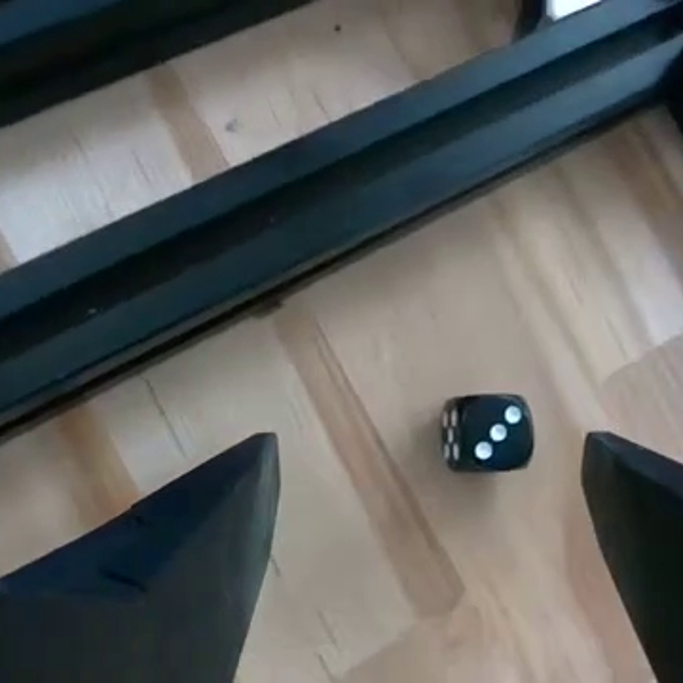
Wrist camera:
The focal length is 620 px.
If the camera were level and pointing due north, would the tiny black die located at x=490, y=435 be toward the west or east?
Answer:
east
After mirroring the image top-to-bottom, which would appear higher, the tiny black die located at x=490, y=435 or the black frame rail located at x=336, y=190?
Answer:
the tiny black die
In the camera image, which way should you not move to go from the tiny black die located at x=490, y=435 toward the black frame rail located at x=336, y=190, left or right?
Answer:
right
